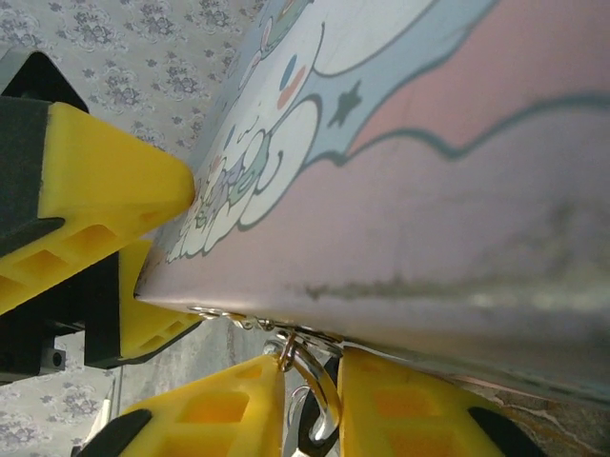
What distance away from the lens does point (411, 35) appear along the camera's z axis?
4.6 cm

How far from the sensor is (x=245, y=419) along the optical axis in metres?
0.062

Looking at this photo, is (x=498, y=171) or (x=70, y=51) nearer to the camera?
(x=498, y=171)

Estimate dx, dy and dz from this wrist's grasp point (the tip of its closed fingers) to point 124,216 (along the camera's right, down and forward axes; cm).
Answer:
(-4.8, -3.9, 0.3)

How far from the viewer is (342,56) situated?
0.061 meters

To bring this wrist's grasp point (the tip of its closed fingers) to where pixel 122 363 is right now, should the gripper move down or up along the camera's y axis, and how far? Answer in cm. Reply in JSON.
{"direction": "down", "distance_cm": 2.5}

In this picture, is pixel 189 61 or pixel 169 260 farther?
pixel 189 61

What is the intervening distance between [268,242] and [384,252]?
0.080ft

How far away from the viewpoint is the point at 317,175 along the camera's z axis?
0.052 m

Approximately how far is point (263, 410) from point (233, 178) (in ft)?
0.161

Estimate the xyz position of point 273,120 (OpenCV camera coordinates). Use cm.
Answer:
(-0.7, -2.3, 7.8)

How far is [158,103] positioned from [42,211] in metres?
0.536

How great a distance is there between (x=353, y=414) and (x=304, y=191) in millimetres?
39

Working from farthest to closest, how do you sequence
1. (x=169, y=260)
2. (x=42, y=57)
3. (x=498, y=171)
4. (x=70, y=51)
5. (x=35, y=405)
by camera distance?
1. (x=35, y=405)
2. (x=70, y=51)
3. (x=42, y=57)
4. (x=169, y=260)
5. (x=498, y=171)

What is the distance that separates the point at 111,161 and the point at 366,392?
84 mm

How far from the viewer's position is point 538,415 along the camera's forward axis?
8.0 cm

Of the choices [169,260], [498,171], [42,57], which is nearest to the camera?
[498,171]

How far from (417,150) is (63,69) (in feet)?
2.023

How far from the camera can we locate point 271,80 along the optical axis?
0.092 meters

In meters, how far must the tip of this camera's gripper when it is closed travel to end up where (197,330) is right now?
0.243

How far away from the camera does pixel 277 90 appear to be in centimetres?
8.3

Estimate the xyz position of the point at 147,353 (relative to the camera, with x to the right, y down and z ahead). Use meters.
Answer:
(-0.073, 0.058, 0.171)

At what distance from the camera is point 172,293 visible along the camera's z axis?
0.310 ft

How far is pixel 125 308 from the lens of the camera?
0.168 metres

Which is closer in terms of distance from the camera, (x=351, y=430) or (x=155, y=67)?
(x=351, y=430)

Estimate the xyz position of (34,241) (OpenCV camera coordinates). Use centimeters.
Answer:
(-6.3, 0.3, 8.5)

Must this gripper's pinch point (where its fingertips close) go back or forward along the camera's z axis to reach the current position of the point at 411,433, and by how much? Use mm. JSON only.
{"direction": "back", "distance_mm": 35}
